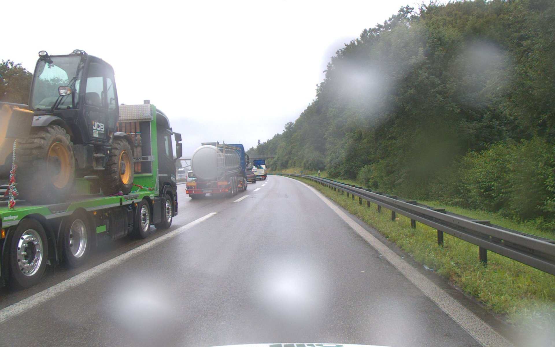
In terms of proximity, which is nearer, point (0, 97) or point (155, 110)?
point (0, 97)

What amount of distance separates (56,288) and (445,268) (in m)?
5.29

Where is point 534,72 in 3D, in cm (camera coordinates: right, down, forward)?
(735, -273, 1360)

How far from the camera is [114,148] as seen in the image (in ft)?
30.9

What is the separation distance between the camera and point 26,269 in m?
6.04

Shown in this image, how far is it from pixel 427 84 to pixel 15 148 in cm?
2328

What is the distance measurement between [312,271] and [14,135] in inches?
178

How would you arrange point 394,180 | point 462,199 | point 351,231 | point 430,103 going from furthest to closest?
point 394,180, point 430,103, point 462,199, point 351,231

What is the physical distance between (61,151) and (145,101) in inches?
181

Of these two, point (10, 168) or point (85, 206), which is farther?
point (85, 206)

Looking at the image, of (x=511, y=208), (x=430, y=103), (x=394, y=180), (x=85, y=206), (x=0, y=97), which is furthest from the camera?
(x=394, y=180)

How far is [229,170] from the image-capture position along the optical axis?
94.9ft

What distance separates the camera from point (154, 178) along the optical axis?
38.4 ft

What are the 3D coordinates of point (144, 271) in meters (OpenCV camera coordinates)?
(-2.10, 1.47, 7.14)

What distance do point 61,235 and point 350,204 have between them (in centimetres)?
1235

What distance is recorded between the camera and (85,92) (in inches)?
358

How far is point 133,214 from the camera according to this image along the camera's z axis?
10091 mm

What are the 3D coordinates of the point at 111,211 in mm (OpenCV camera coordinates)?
(-3239, 747, 8882)

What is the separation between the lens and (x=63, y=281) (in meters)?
6.51

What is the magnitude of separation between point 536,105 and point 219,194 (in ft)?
70.5

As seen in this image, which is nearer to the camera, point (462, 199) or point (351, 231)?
point (351, 231)

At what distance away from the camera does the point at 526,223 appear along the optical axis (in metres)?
13.5

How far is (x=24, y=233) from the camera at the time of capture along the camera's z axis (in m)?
6.16
